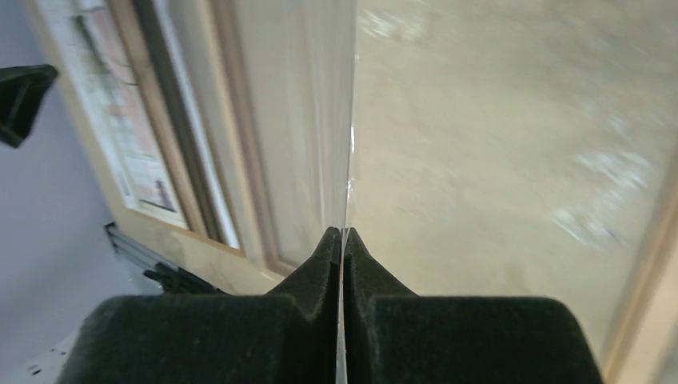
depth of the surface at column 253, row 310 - 3.3 cm.
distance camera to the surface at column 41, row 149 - 60.9 cm.
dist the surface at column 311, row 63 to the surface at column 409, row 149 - 9.9 cm.
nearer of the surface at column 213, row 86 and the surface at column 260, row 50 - The surface at column 260, row 50.
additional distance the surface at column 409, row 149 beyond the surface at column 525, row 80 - 5.8 cm.
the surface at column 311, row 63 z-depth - 26.1 cm.
